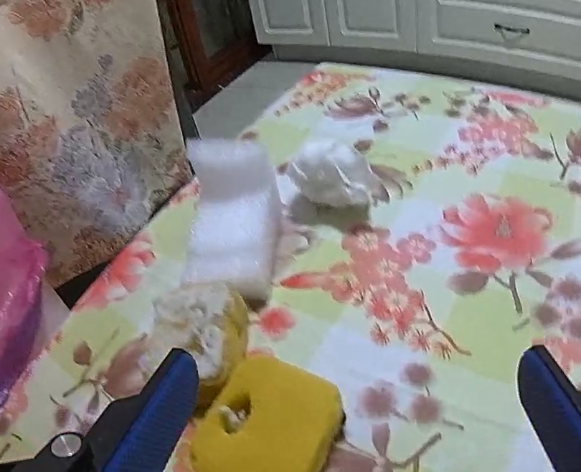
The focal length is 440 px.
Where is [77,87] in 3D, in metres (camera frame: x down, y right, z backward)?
(-0.187, -0.282, -0.503)

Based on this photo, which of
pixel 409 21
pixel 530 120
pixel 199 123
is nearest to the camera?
pixel 530 120

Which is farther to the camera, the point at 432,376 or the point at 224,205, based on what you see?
the point at 224,205

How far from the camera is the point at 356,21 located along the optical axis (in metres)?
1.632

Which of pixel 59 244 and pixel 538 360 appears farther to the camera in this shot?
pixel 59 244

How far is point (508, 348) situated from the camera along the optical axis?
0.209 m

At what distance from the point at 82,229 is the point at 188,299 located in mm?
355

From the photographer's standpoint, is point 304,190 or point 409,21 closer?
point 304,190

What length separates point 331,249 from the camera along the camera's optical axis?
0.939 ft

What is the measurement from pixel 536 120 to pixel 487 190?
0.379 feet

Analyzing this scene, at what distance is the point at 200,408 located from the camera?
22.7 cm

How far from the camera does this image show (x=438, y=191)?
0.303 meters

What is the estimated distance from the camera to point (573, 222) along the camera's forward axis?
0.256 meters

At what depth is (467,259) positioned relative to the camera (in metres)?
0.256

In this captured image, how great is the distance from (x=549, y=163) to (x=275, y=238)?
0.716ft

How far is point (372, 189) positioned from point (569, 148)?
183 mm

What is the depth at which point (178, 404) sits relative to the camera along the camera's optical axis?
0.104m

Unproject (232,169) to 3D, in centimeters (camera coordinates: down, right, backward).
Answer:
(-4.2, -3.8, -28.2)

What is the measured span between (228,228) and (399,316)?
116 mm

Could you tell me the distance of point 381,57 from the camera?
66.83 inches

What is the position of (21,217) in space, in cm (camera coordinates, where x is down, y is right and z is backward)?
(-2.1, -32.0, -45.3)

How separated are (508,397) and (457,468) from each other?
1.79 inches

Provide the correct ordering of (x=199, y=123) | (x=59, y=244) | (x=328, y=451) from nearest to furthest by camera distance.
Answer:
(x=328, y=451), (x=59, y=244), (x=199, y=123)
